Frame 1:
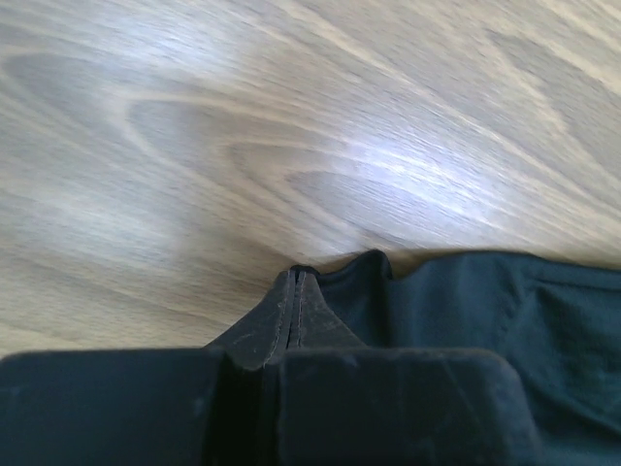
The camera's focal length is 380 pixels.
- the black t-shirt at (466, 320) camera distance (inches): 6.5
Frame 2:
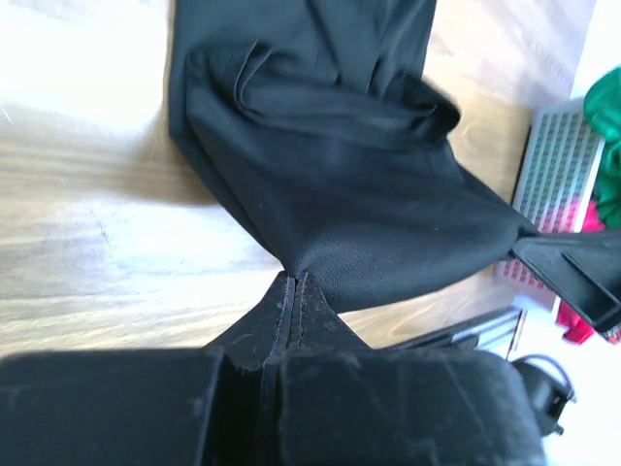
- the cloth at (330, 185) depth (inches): 8.3
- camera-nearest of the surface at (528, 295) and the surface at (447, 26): surface at (447, 26)
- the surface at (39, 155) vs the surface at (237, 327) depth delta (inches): 3.1
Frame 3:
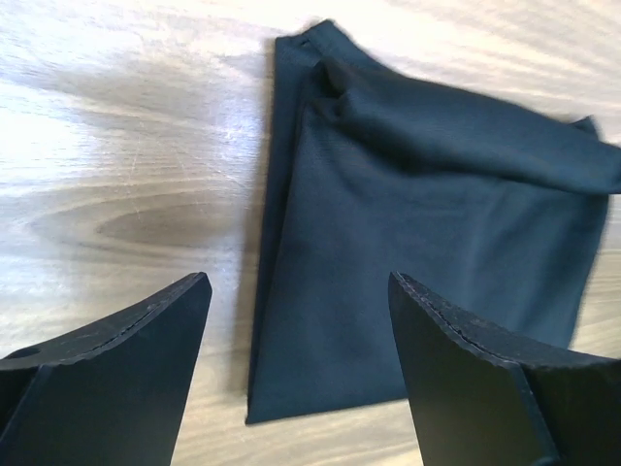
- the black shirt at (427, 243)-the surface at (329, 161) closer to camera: surface at (329, 161)
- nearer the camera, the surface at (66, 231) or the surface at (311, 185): surface at (66, 231)
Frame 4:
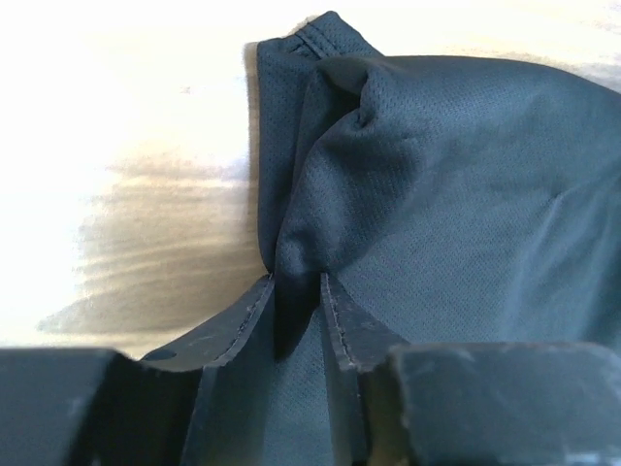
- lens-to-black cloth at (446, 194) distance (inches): 6.3
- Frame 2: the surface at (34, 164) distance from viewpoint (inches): 6.7
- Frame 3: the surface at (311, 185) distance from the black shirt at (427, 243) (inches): 3.3
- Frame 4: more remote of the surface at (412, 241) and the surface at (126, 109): surface at (412, 241)
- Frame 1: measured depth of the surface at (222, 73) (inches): 4.9
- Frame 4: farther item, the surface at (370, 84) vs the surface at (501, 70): surface at (501, 70)
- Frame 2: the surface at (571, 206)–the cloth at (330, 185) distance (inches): 18.2
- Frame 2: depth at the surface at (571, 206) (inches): 20.4
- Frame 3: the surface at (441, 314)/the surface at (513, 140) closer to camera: surface at (441, 314)
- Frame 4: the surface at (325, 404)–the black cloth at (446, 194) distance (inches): 4.0
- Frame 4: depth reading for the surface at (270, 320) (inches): 5.0
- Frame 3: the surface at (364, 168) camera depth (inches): 7.5
